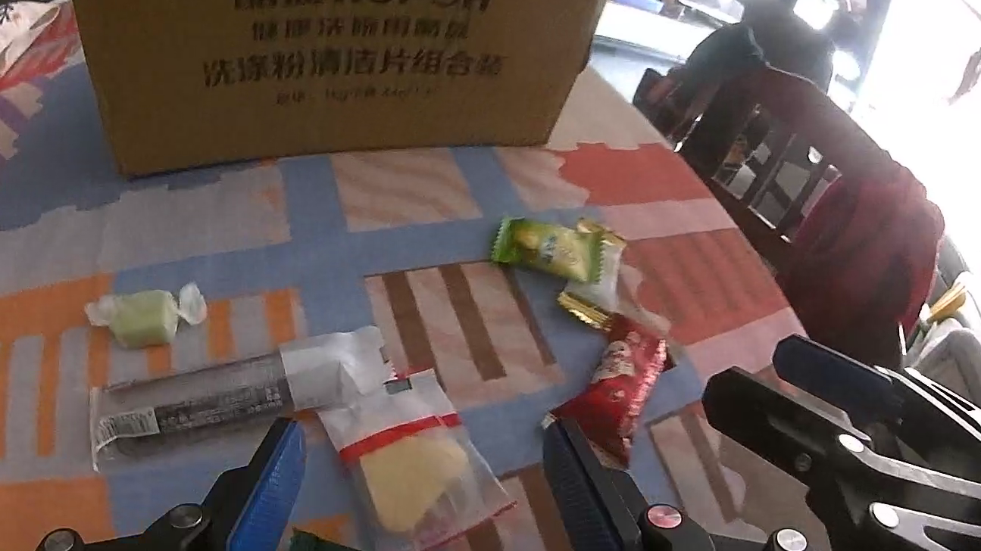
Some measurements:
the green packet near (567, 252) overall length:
5cm
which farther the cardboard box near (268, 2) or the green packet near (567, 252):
the green packet
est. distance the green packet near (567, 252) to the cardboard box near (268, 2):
15cm
